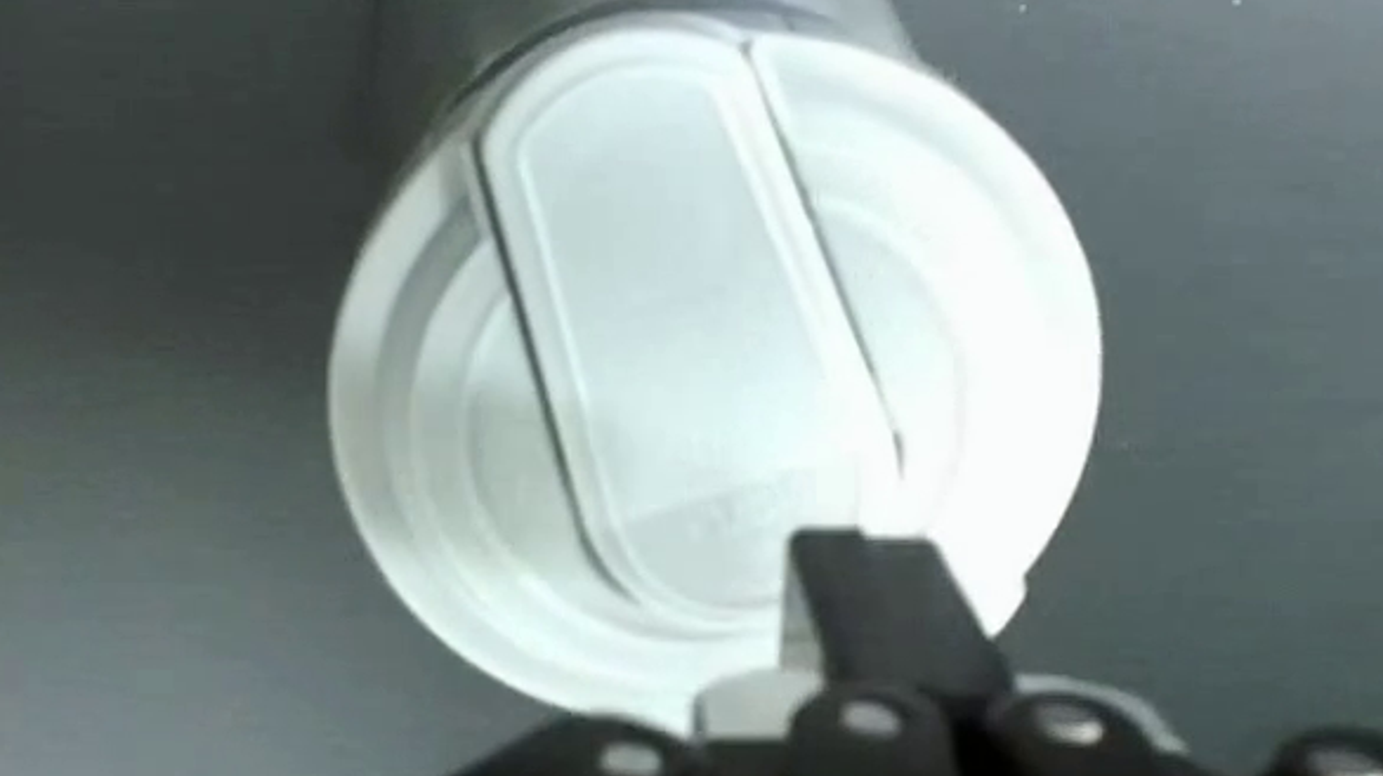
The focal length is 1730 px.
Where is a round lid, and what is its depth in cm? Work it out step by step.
Pixel: (713, 333)
Endpoints: (343, 309), (1088, 447)
Size in pixels = √((1088 − 343)² + (447 − 309)²) = 758 px
Actual size ≈ 8.9 cm
Depth = focal length × actual size / size in pixels = 1730 × 8.9 / 758 = 20.3 cm
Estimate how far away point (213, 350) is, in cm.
44.8
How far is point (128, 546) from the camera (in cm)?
47.5
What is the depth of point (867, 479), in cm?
18.6
